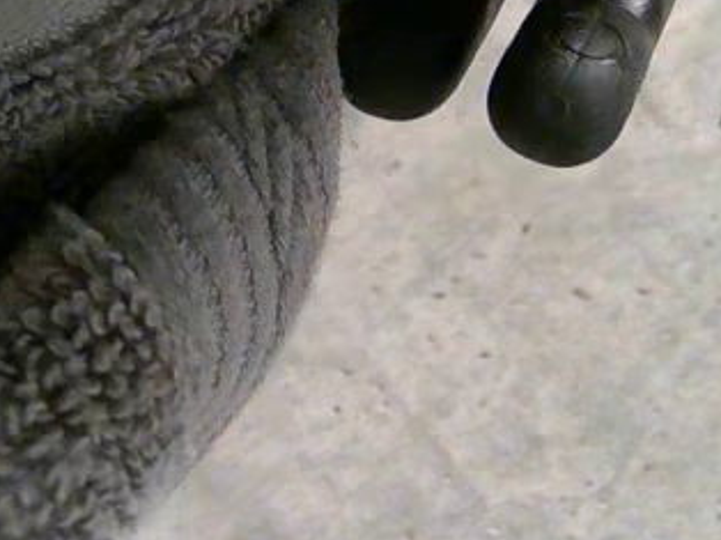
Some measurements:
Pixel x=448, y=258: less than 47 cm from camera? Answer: No.
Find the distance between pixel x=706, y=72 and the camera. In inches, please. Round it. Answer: 25 in.
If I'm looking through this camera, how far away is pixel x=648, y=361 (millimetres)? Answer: 651 mm.
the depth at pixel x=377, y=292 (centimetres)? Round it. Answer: 66 cm.
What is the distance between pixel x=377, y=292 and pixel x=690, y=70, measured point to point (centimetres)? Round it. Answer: 27 cm.
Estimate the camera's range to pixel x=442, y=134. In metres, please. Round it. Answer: 0.65 m.
